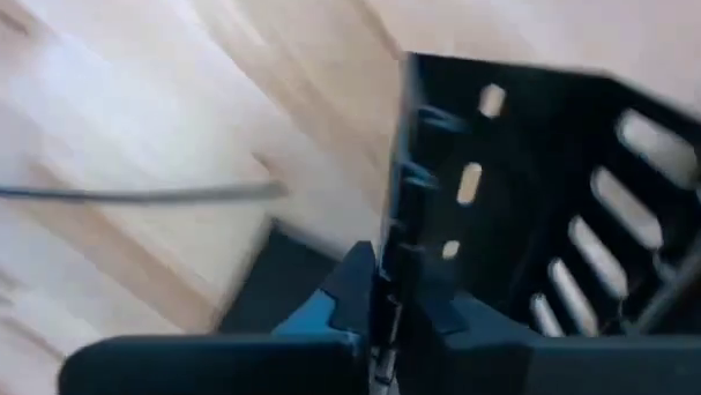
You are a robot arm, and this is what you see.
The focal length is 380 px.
> Checking: how far is pixel (506,205) from my camera right now? (in millimeters)
149 millimetres.
> Checking: how far is pixel (191,75) from my camera right now? (in millimeters)
145 millimetres.
> Checking: how far is pixel (433,344) from my camera right now? (in millimeters)
62 millimetres.
> Checking: how far is pixel (411,267) from my camera right now? (in millimeters)
84 millimetres.
> Checking: how far is pixel (605,220) from my camera right now? (in millimeters)
134 millimetres.
> Checking: how far is pixel (224,105) from my camera right now? (in millimeters)
149 millimetres.
> Tell me the distance between pixel (224,105) and pixel (411,267). (in millimeters)
105 millimetres.
